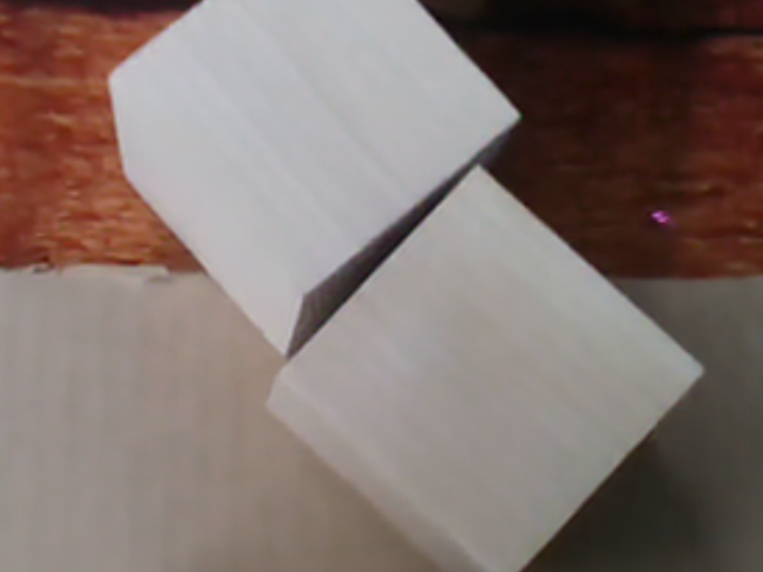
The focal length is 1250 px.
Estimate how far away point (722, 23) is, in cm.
32.2
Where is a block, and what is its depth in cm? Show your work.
Pixel: (309, 112)
Edges: (193, 9), (400, 233)
Size in the image = √((400 − 193)² + (233 − 9)²) = 305 px
Physical size ≈ 6.3 cm
Depth = focal length × physical size ÷ size in the image = 1250 × 6.3 ÷ 305 = 25.8 cm
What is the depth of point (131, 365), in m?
0.304
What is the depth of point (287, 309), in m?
0.265
